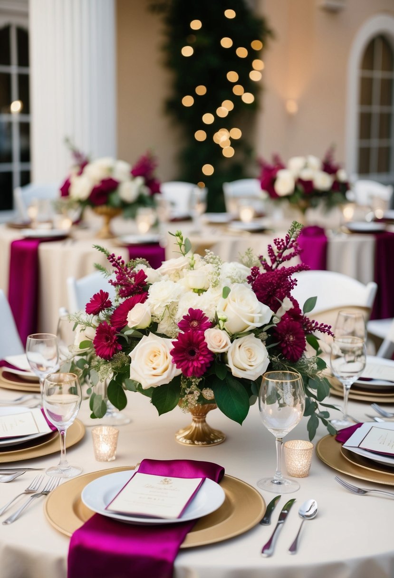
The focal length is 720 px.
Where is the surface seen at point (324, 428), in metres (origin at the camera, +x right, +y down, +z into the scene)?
(0.29, 0.32, 1.64)

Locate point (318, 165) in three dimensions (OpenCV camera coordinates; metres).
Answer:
(0.71, -0.72, 4.16)

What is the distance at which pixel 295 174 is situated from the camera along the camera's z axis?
4.12 meters

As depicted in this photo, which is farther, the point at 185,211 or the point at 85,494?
the point at 185,211

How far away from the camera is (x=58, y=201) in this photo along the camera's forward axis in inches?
155

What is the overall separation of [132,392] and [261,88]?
19.8ft

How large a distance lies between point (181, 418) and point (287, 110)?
643cm

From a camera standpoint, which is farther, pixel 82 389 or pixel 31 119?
pixel 31 119

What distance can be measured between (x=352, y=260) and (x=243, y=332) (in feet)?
8.95

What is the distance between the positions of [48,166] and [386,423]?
440 cm

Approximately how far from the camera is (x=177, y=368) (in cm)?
134

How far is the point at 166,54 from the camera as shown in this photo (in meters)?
7.27

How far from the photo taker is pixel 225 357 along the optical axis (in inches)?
53.7

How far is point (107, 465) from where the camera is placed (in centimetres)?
142

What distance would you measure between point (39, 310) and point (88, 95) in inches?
82.7

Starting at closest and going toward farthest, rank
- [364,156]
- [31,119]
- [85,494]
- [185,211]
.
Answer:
[85,494] → [185,211] → [31,119] → [364,156]

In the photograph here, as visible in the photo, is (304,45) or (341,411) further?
(304,45)

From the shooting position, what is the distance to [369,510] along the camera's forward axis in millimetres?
1238

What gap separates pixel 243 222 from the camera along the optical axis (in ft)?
14.3

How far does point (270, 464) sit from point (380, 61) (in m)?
7.73

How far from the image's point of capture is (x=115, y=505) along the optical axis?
1.16 metres

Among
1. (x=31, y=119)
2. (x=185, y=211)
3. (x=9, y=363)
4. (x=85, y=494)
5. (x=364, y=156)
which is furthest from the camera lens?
(x=364, y=156)

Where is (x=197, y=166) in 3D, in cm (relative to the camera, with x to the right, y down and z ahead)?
(0, -126, 736)
